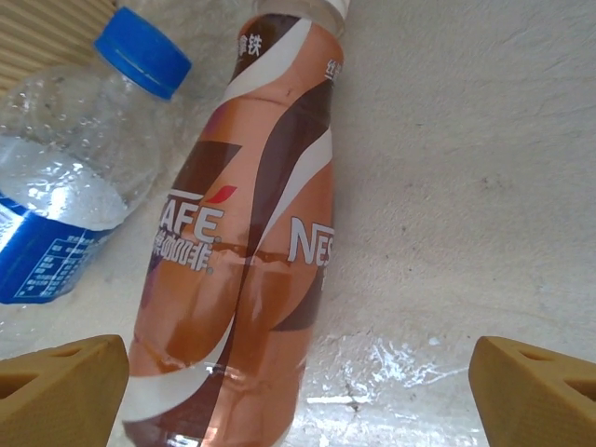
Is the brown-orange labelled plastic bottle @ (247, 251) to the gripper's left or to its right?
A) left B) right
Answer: A) left
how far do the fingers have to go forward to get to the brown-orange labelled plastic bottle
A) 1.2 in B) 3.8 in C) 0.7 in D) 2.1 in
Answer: C) 0.7 in
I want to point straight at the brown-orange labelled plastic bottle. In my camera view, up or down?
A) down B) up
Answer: B) up
